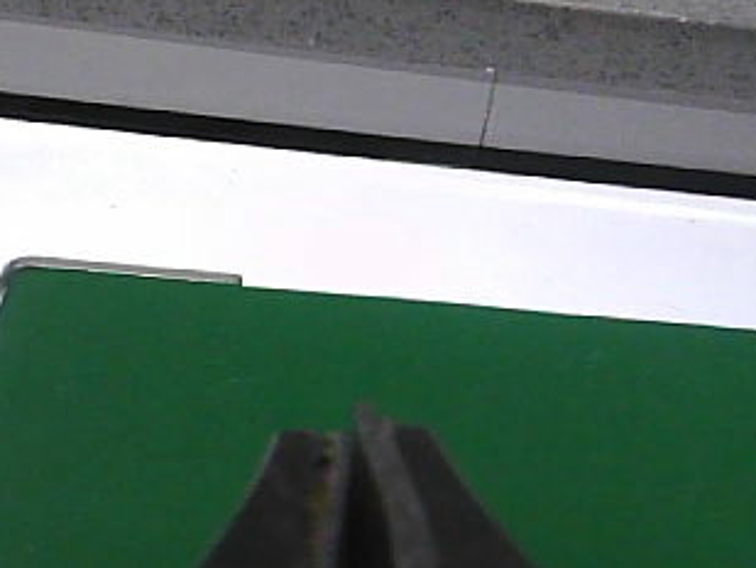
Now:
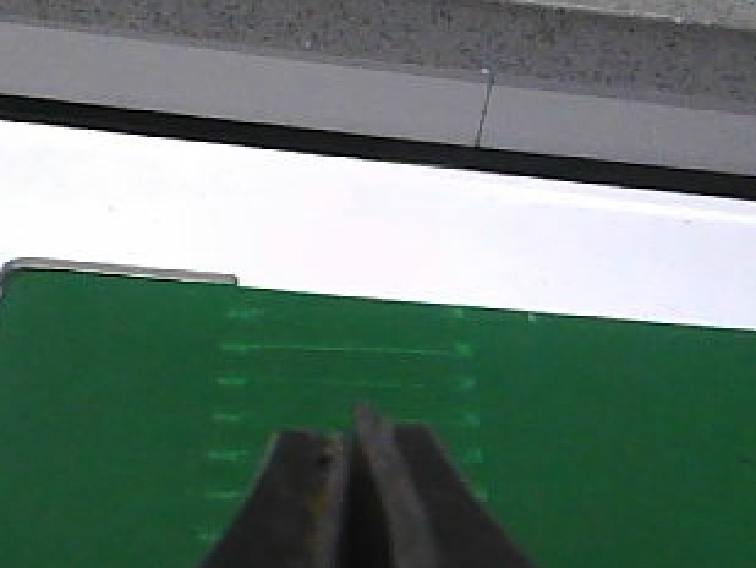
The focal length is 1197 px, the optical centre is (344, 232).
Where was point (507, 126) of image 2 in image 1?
[512, 125]
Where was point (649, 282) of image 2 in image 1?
[653, 282]
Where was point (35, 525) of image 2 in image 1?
[39, 525]
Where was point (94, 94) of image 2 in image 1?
[97, 92]
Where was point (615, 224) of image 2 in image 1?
[619, 223]
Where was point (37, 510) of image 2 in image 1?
[41, 510]
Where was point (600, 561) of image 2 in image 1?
[605, 563]
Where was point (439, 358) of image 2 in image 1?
[443, 358]
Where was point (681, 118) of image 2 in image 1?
[685, 118]
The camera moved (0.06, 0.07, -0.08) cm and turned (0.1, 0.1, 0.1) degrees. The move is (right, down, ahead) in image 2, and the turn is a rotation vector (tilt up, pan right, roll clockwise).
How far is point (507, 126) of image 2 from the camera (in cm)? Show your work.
In image 1: (512, 125)
Lens distortion: small
Corrected for the turn = (512, 125) rotated by (-0.1, -0.1, -0.1) degrees = (510, 127)
Parallax in x = 510 - 507 = 3 px, too small to triangulate
Depth ~ 59.0 cm
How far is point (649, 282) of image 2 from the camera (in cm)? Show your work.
In image 1: (653, 282)
Lens distortion: small
Corrected for the turn = (653, 282) rotated by (-0.1, -0.1, -0.1) degrees = (651, 284)
Parallax in x = 651 - 649 = 2 px, too small to triangulate
Depth ~ 54.1 cm
